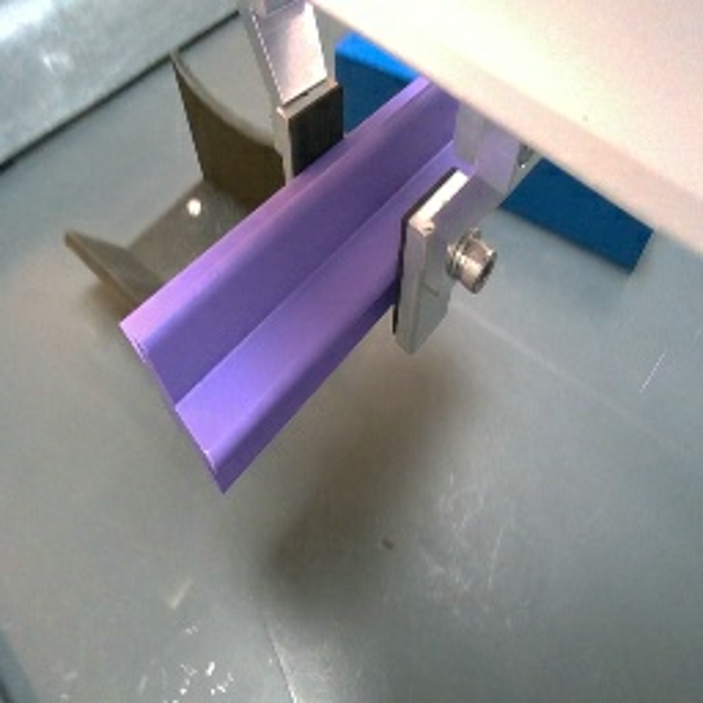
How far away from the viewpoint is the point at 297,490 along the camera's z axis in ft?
0.692

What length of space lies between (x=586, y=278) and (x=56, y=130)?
0.429m

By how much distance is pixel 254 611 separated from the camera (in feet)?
0.611

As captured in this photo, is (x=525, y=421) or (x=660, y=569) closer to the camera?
(x=660, y=569)

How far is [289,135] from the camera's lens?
125 millimetres

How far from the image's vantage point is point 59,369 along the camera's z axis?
0.253m

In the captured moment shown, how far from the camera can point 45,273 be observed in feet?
0.957

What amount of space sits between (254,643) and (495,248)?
0.222 metres

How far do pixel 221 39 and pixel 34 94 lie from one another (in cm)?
17.4

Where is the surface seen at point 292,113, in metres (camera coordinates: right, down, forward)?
(-0.015, -0.052, 0.124)

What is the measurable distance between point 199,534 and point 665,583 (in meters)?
0.208

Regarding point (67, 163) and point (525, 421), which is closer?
point (525, 421)

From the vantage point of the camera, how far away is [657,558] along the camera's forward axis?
187 mm

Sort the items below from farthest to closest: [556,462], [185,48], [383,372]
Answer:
[185,48] > [383,372] > [556,462]

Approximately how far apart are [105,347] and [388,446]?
176 millimetres

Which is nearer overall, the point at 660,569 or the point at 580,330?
the point at 660,569

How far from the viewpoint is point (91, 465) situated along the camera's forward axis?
22.3 centimetres

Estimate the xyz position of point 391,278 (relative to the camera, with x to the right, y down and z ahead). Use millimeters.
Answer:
(14, -16, 129)

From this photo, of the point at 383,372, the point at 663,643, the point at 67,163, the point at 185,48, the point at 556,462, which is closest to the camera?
the point at 663,643

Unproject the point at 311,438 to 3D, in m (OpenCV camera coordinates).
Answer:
(-0.017, 0.034, 0.223)

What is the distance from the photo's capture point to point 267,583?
0.191 m

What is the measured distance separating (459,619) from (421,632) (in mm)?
17

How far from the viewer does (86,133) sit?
370 millimetres
